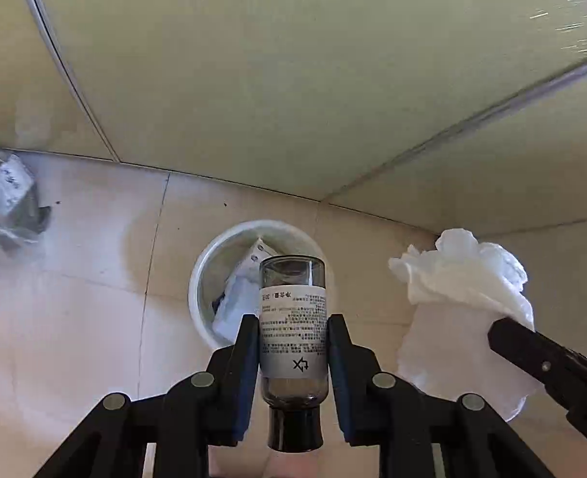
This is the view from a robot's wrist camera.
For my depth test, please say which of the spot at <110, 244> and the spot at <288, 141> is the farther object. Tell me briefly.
I think the spot at <110, 244>.
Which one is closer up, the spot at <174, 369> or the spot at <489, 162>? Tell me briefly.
The spot at <489, 162> sits closer.
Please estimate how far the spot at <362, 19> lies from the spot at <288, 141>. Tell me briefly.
Best guess: 18.2 cm.
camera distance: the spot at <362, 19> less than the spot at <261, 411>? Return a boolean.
true
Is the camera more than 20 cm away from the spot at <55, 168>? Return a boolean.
true
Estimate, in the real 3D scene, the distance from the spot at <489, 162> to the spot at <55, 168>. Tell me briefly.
About 63.7 cm.
